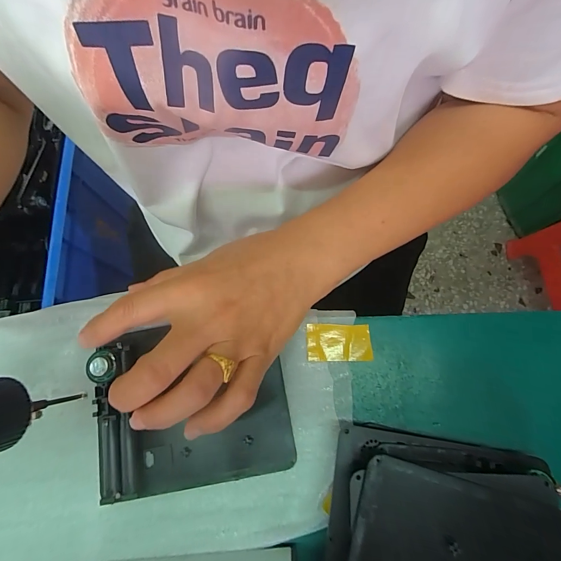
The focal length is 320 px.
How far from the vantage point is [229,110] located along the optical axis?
0.518ft

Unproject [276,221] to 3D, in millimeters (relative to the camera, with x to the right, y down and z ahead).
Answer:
(-4, -52, 283)

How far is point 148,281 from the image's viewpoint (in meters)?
0.231

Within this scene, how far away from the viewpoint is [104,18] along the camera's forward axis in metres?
0.131

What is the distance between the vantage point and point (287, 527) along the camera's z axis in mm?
205

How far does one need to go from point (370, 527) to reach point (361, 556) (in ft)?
0.046

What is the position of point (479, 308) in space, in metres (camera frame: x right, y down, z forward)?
(0.601, 0.085, 0.965)

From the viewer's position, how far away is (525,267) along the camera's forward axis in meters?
0.975

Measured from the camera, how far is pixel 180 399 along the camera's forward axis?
0.541 ft

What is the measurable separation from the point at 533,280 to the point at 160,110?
114.8 cm

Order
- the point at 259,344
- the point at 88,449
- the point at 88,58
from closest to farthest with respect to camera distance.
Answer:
the point at 88,58 < the point at 259,344 < the point at 88,449

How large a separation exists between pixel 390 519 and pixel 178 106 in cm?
23.9

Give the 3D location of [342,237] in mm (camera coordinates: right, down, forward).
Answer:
(41, -28, 208)

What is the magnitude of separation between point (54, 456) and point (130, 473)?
6.2 centimetres

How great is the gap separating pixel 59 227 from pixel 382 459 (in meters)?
0.596

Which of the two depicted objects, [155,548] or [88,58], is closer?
[88,58]

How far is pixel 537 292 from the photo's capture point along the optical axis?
3.095ft

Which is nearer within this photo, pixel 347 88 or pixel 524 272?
pixel 347 88

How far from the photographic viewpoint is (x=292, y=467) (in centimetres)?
21.6

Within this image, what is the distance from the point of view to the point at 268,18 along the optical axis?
121 millimetres

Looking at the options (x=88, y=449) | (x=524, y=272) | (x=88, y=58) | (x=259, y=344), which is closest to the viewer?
(x=88, y=58)

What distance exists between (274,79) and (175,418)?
172mm

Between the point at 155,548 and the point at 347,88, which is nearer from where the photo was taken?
the point at 347,88
